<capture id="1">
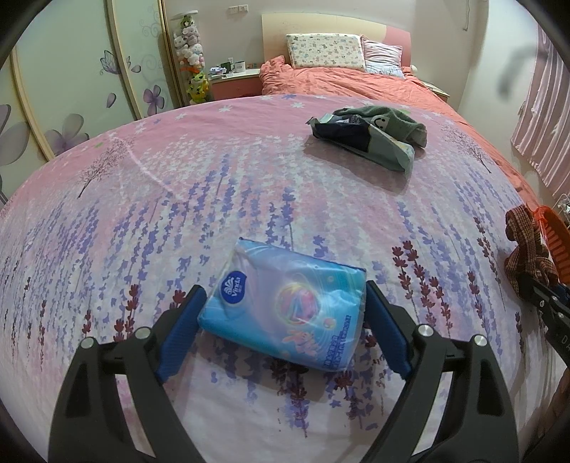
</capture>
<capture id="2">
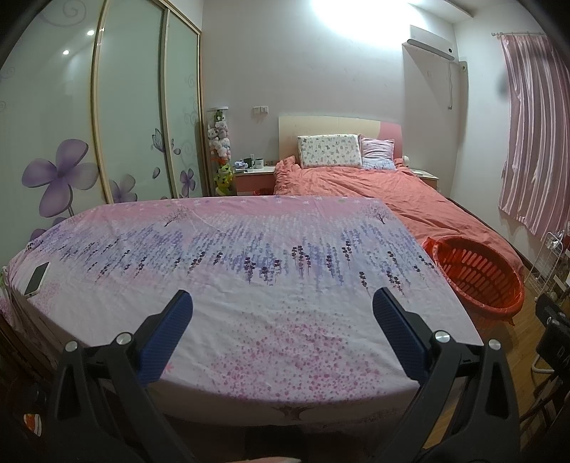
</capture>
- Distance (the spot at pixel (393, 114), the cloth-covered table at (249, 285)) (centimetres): 275.7
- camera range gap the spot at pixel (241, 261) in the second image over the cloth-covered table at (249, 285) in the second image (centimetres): 5.5
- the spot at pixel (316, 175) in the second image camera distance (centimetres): 192.5
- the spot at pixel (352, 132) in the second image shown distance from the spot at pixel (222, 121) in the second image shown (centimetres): 143.5
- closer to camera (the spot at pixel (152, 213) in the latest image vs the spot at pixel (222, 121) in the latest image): spot at pixel (152, 213) in the latest image
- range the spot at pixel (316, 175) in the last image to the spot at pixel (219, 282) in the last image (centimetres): 174.2
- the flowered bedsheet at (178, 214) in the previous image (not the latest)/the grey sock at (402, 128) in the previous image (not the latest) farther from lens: grey sock
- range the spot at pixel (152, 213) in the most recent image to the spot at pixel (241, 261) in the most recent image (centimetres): 42.9
